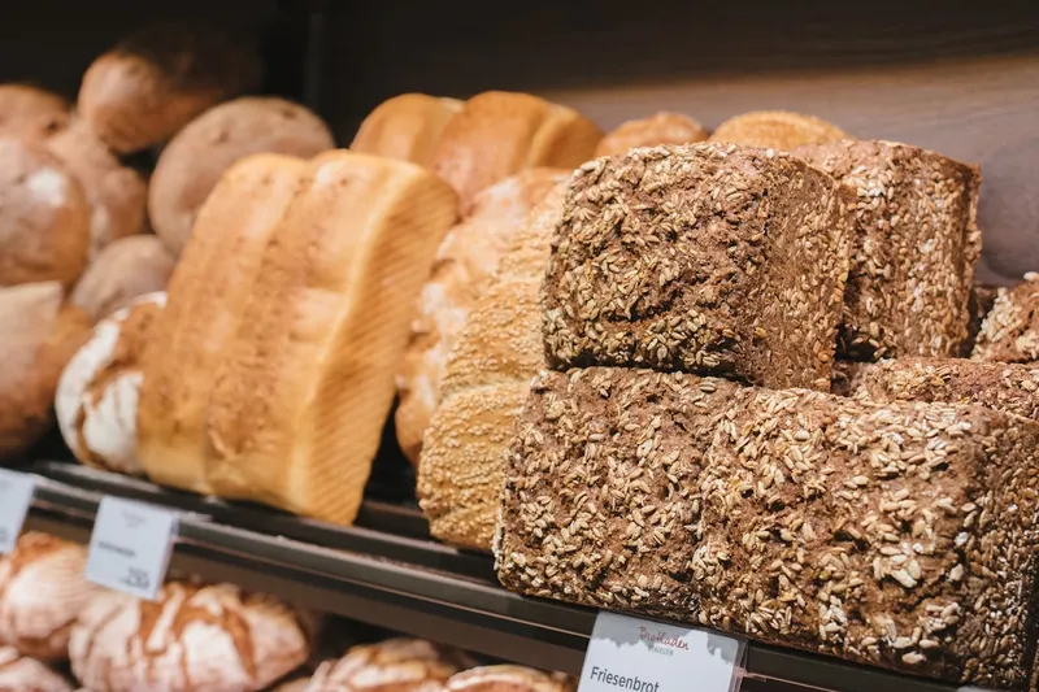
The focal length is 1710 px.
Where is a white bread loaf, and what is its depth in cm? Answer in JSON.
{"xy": [326, 335], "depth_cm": 121.1}
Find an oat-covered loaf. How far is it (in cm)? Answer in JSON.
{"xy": [699, 266], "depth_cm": 91.9}
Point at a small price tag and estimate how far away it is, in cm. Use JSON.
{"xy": [130, 547], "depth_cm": 123.7}
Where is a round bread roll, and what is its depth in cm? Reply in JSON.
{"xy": [164, 82], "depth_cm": 154.9}
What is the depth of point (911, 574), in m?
0.841
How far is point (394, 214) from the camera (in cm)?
123.3
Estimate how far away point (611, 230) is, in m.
0.948
